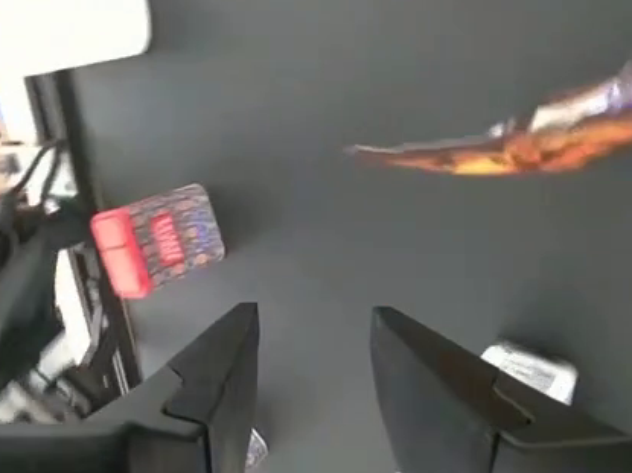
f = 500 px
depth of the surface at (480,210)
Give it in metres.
0.261 m
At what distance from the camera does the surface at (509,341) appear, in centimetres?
27.5 cm
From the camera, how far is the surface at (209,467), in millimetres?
62 mm
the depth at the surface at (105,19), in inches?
13.9 in
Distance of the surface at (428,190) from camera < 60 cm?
Yep
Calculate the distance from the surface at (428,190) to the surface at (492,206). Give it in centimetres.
3.4 cm
